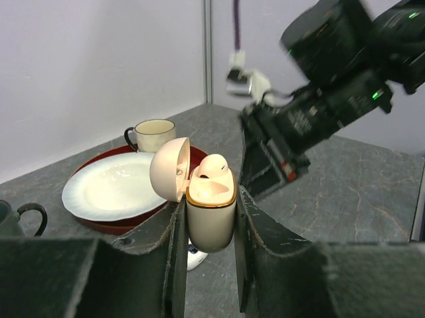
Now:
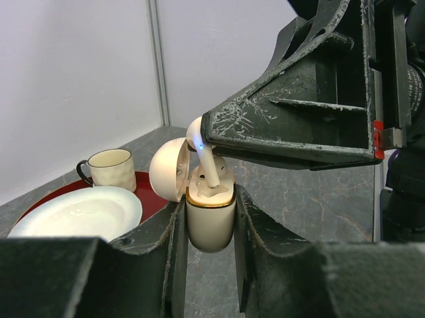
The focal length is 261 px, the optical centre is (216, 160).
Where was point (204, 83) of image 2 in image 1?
[250, 63]
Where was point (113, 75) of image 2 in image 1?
[163, 49]
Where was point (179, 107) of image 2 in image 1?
[223, 86]
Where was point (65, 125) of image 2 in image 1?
[116, 94]
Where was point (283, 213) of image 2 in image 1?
[317, 198]
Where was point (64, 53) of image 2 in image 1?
[120, 25]
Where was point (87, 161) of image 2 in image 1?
[134, 128]
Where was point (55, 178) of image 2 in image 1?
[104, 142]
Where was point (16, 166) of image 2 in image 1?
[73, 127]
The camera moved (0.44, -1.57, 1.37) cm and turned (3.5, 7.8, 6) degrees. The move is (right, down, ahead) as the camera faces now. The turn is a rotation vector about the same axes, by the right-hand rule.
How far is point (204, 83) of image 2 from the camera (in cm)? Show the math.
Match in image 1: (250, 63)
Lens distortion: small
With the camera's turn undone = (250, 63) rotated by (-3.5, -7.8, -6) degrees = (205, 80)
Disparity in y = 80 - 83 = -3 px, too small to triangulate
Depth by eye: about 88.4 cm
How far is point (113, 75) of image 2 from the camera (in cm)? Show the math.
Match in image 1: (163, 49)
Lens distortion: small
With the camera's turn undone = (163, 49) rotated by (-3.5, -7.8, -6) degrees = (116, 71)
Disparity in y = 71 - 75 = -4 px, too small to triangulate
Depth by eye: about 78.7 cm
